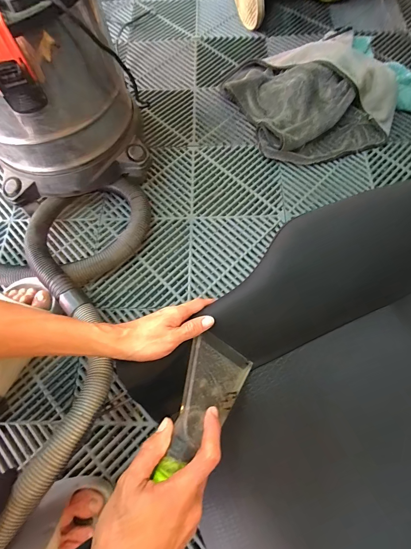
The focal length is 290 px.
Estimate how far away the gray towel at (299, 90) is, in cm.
69.7
